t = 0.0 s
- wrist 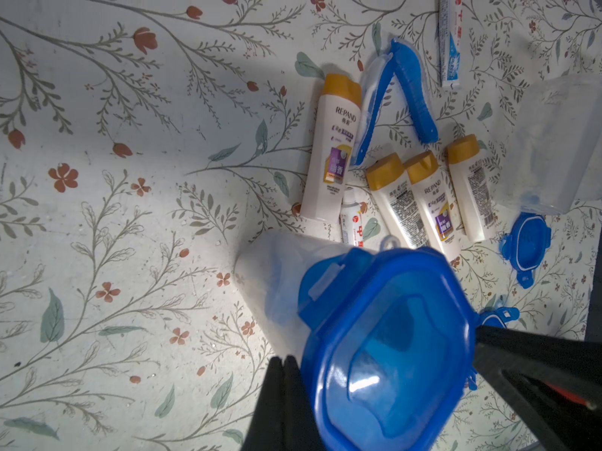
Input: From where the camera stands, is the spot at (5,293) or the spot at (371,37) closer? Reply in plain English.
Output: The nearer one is the spot at (5,293).
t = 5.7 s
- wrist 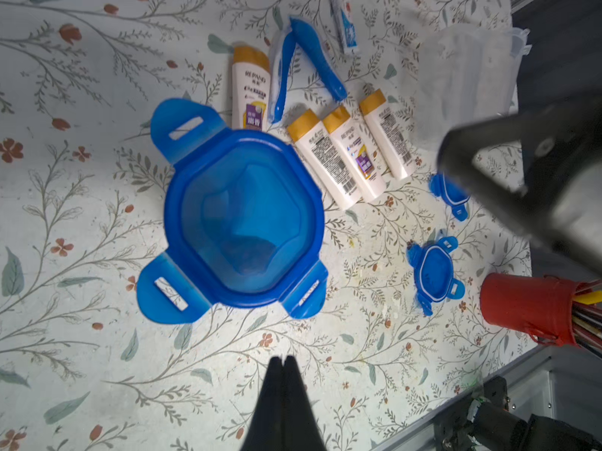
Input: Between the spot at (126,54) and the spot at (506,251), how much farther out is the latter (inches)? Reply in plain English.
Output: I'd say 12.7 inches.
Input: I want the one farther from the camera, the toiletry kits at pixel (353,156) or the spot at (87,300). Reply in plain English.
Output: The toiletry kits at pixel (353,156) is deeper.
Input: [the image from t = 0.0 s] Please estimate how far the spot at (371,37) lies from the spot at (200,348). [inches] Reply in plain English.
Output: I'd say 12.3 inches.
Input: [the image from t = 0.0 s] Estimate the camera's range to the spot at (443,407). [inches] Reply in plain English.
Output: About 4.2 inches from the camera.
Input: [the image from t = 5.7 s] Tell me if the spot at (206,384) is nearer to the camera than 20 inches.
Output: Yes
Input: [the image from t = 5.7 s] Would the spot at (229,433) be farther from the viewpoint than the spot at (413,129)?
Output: No
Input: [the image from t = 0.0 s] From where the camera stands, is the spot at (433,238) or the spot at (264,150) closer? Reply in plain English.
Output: The spot at (264,150) is closer.
